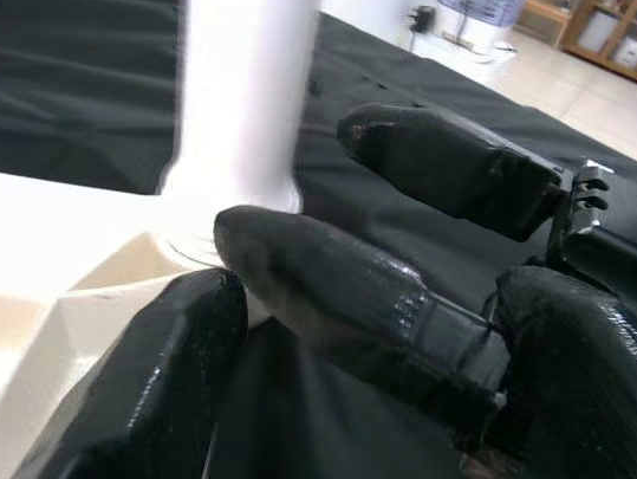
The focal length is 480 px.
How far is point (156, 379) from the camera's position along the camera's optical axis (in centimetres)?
6.3

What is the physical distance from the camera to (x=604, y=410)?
0.063 metres

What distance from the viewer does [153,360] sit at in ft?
0.212

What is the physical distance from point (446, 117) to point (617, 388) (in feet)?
0.347

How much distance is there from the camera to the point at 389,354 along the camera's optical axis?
0.246 ft

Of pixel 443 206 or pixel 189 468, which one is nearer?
pixel 189 468

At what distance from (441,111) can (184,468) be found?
0.126 m

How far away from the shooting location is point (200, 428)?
0.074 metres

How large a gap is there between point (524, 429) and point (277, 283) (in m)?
0.049

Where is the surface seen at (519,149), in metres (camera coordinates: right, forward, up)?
(0.061, 0.146, 0.027)

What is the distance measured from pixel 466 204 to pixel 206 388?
0.360 feet

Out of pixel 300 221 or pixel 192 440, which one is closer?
pixel 192 440

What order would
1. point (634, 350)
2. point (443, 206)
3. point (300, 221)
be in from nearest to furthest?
1. point (634, 350)
2. point (300, 221)
3. point (443, 206)

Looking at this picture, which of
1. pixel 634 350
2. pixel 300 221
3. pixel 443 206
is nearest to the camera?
pixel 634 350

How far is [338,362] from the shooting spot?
8.1 centimetres

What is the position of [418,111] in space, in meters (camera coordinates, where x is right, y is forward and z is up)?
(0.032, 0.153, 0.040)

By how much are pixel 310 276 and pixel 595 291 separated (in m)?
0.047

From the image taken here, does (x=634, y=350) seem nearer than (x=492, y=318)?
Yes

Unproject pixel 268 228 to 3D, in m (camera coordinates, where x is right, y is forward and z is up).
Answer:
(-0.010, 0.094, 0.002)

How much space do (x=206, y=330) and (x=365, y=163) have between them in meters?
0.105

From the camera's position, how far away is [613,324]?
0.224 ft

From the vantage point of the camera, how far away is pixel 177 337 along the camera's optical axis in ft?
0.227

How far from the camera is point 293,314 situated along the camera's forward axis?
8.5 centimetres
